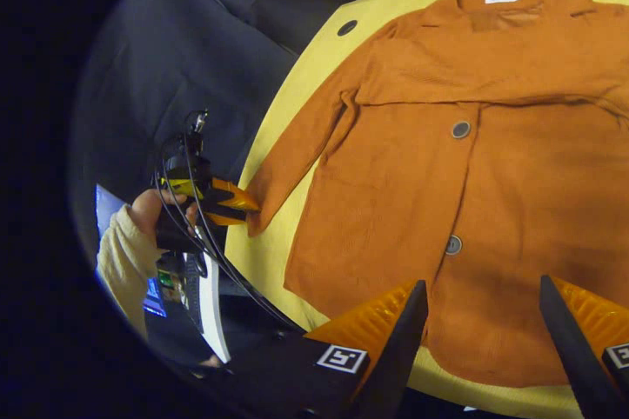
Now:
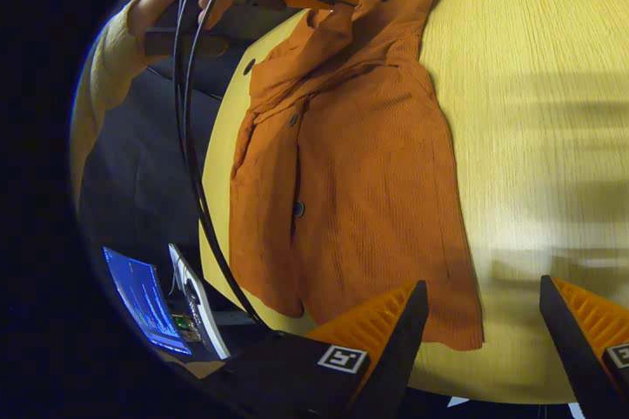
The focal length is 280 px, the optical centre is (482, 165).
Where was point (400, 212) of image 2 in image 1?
[609, 277]
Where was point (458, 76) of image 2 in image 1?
out of view
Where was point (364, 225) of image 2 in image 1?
hidden
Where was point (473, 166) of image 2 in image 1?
out of view
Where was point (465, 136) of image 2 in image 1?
out of view
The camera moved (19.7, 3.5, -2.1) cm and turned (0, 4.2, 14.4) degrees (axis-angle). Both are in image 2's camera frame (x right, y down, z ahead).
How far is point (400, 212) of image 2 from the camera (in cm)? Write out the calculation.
Match in image 1: (609, 277)
Lens distortion: too large to triangulate
Estimated depth ≈ 24.4 cm
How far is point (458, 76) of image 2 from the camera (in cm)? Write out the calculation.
Match in image 1: out of view, so can't triangulate
Estimated depth ≈ 27.5 cm
